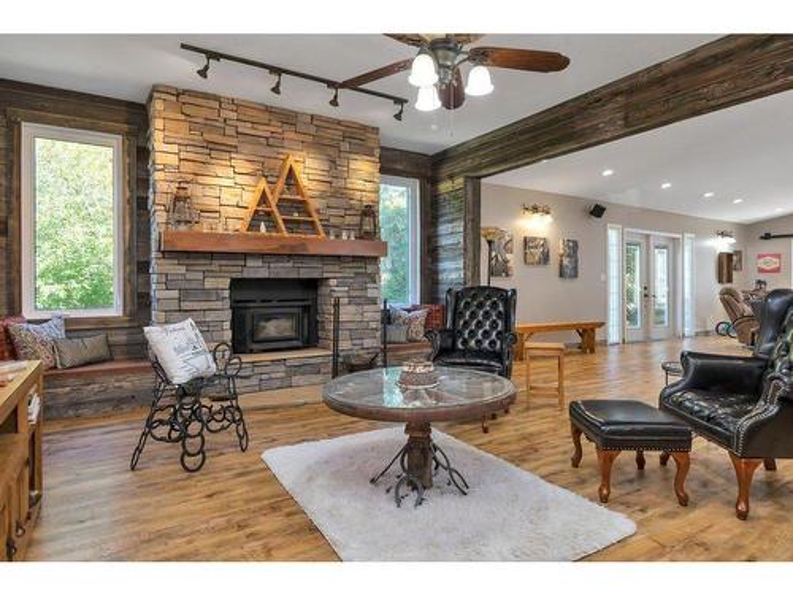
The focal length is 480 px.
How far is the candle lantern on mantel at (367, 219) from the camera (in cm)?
531.2
